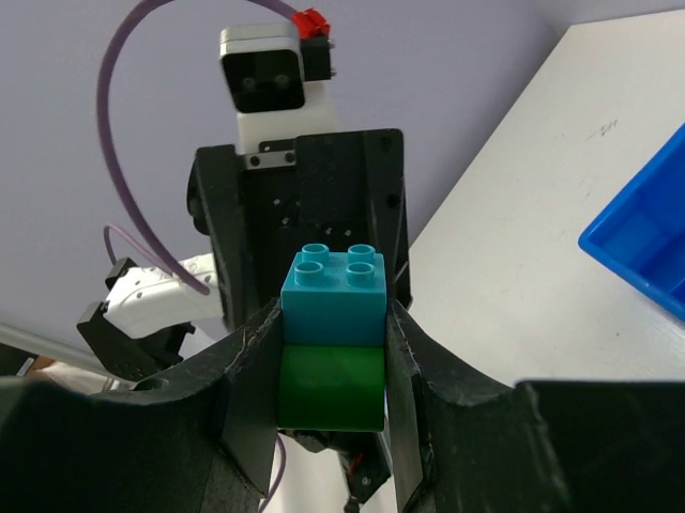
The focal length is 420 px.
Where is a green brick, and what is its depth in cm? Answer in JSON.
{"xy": [332, 389], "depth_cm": 11.9}
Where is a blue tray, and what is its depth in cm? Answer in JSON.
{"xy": [636, 237], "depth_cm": 40.1}
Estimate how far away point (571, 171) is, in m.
0.57
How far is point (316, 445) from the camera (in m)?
0.63
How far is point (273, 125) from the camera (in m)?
0.25
